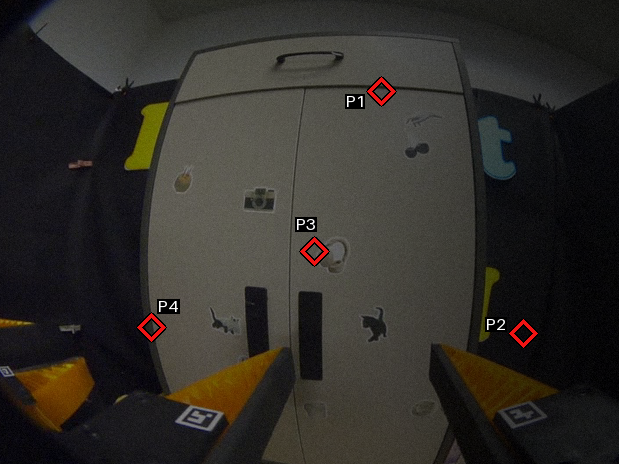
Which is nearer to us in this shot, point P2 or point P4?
Point P4
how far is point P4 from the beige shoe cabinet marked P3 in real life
35.6 cm
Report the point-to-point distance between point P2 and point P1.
108.0 cm
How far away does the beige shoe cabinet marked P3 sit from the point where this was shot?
38.8 cm
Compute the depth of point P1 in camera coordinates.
39.1 cm
